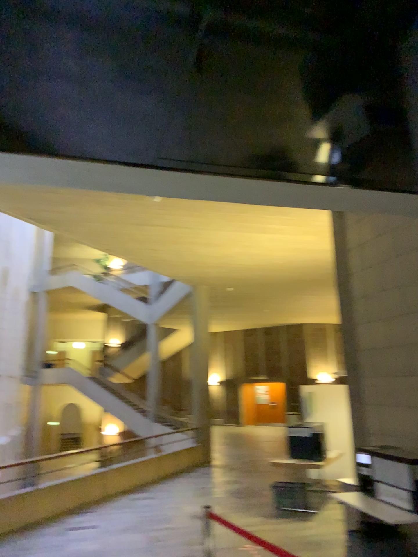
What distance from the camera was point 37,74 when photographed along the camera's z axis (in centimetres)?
151

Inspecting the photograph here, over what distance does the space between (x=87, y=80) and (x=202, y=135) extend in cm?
57

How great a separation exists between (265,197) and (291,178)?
200 mm

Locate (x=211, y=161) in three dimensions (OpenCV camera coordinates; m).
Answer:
(0.01, -0.53, 2.21)

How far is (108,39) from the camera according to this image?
1.39 m

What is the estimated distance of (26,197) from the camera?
8.12ft

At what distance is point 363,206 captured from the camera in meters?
2.55

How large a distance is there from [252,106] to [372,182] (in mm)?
1032

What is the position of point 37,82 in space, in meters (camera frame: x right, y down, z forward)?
(-0.58, -0.64, 1.56)

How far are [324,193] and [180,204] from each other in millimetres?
791

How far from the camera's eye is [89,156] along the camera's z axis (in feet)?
6.84

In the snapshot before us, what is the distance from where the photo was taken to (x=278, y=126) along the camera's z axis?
186 centimetres

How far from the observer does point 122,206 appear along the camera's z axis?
2578mm

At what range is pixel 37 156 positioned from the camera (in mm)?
2082

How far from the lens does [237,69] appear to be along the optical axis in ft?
5.04

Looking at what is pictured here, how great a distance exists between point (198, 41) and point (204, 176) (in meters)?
0.94

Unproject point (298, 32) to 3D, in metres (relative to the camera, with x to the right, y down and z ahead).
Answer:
(0.27, -0.72, 1.38)
